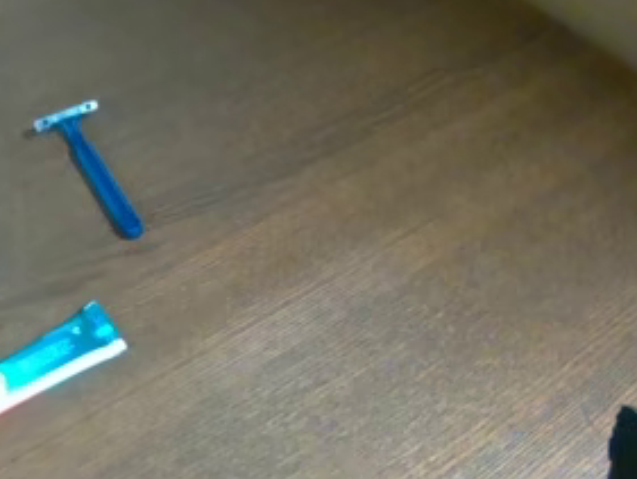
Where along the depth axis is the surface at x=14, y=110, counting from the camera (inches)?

19.3 in

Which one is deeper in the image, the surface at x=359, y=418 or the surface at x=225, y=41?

the surface at x=225, y=41

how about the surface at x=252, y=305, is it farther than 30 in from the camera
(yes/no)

no

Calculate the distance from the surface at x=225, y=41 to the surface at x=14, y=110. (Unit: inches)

6.5 in

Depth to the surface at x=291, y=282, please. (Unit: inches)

16.6 in

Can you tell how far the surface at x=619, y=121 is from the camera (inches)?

20.8 in

